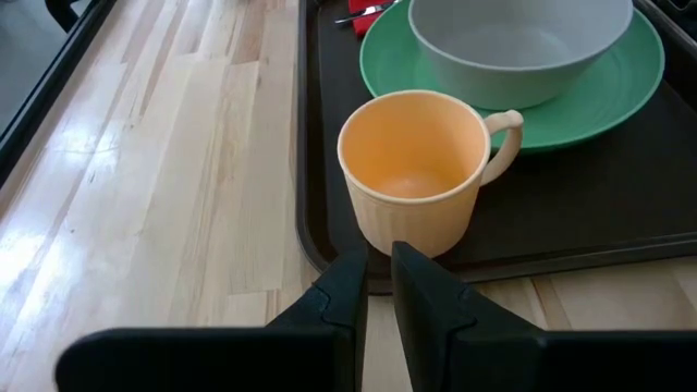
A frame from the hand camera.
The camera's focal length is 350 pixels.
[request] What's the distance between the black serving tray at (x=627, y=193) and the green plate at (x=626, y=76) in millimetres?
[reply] The distance from the black serving tray at (x=627, y=193) to the green plate at (x=626, y=76) is 106 mm.
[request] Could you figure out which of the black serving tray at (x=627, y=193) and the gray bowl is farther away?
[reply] In this photo, of the black serving tray at (x=627, y=193) and the gray bowl, the more distant one is the gray bowl.
